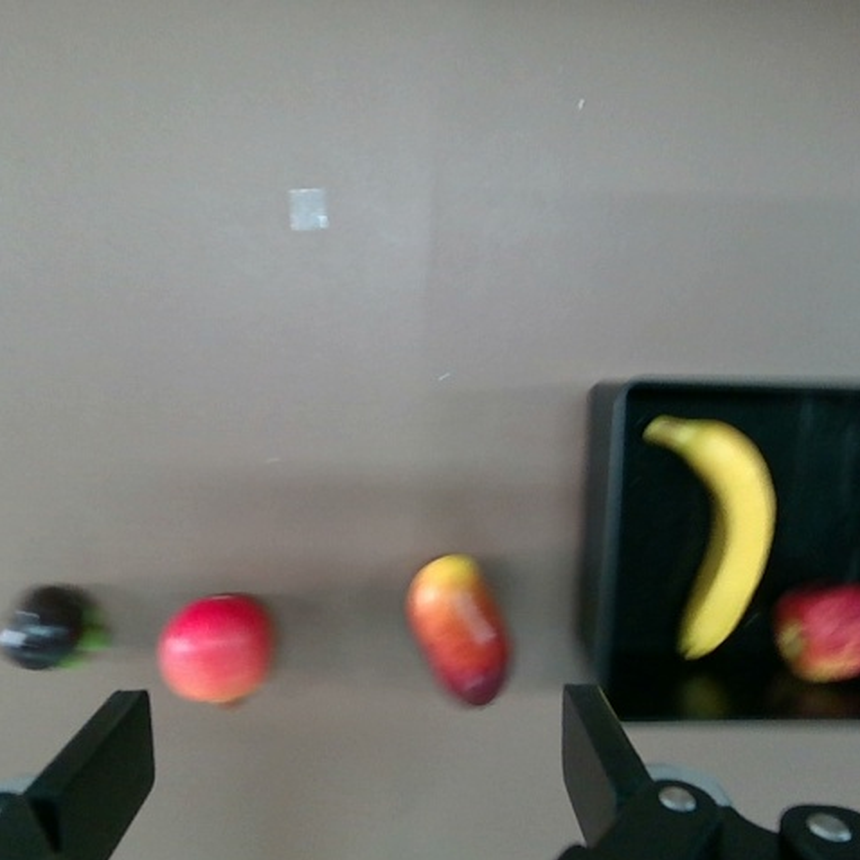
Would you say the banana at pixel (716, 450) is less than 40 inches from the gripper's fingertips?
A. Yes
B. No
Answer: A
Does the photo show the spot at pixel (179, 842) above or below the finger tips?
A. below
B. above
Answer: A
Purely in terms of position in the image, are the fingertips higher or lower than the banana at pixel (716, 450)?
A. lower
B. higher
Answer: A
